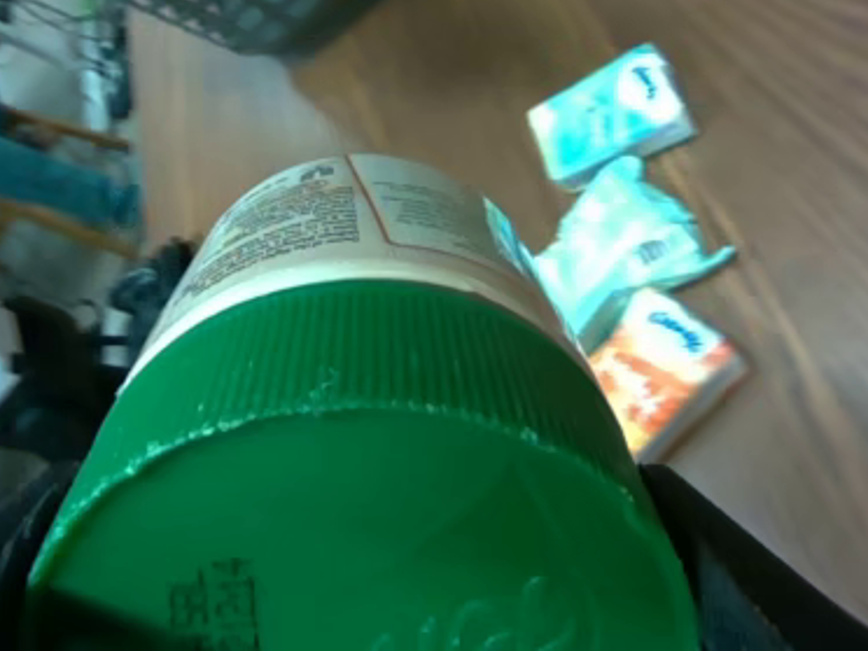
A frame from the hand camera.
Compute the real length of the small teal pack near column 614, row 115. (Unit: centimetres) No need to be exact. 8cm.
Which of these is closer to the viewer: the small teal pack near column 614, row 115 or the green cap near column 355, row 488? The green cap.
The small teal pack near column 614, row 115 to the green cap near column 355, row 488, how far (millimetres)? 356mm.
